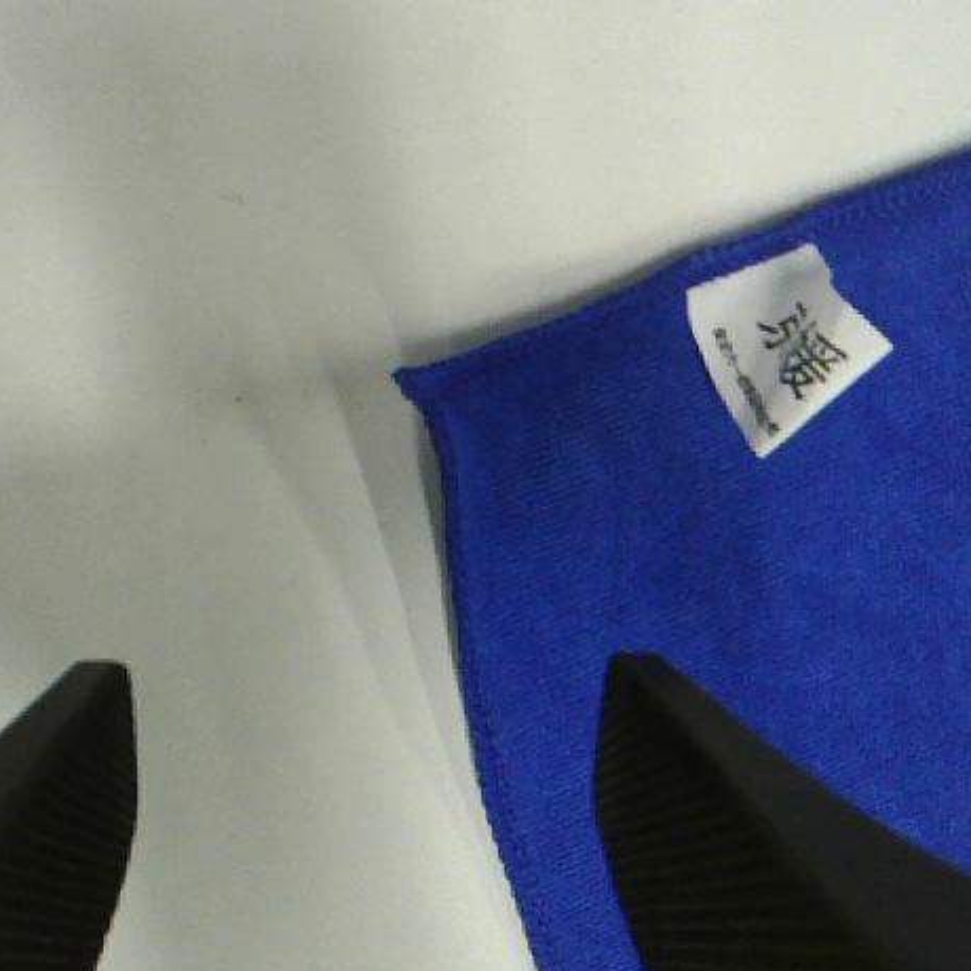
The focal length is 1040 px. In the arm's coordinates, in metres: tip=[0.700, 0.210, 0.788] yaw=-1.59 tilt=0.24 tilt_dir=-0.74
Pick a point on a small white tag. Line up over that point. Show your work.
Small white tag: pixel (782, 343)
Where the gripper would land: (293, 565)
Gap right in the picture ≈ 0.086 m
Gap up in the picture ≈ 0.042 m
Picture right, in the arm's axes = (cos(yaw), sin(yaw)) = (cos(-1.59), sin(-1.59)) = (-0.019, -1.000)
Picture up, in the arm's axes = (-sin(yaw), cos(yaw)) = (1.000, -0.019)
Move = gap right * picture right + gap up * picture up = 0.086 * (-0.019, -1.000) + 0.042 * (1.000, -0.019) = (0.040, -0.087) m
New position = tip + move = (0.700, 0.210) + (0.040, -0.087) = (0.740, 0.123) m
Length of the move = sqrt(0.040^2 + (-0.087)^2) = 0.096 m
Lined up before the move (within 0.02 m)? 0.096 >= 0.02, so no
